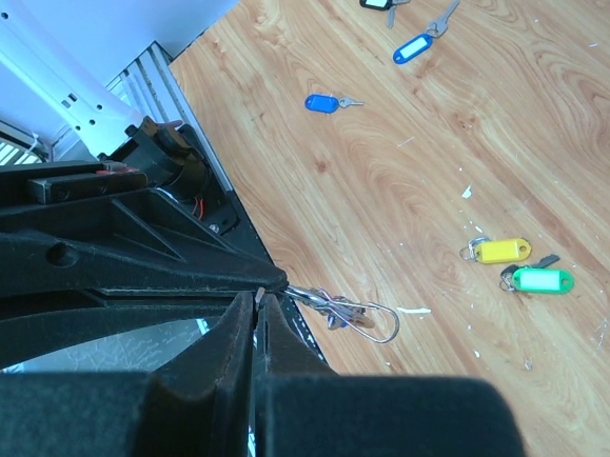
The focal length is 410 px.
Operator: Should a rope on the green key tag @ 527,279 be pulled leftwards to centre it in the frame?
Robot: Yes.
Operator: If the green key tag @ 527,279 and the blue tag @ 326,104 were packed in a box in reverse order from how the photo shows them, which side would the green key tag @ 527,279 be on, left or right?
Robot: Left.
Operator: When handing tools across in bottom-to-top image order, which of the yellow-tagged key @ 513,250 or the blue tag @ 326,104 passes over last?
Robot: The blue tag.
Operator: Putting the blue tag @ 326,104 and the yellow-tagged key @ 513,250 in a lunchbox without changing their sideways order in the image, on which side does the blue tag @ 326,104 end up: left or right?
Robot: Left.
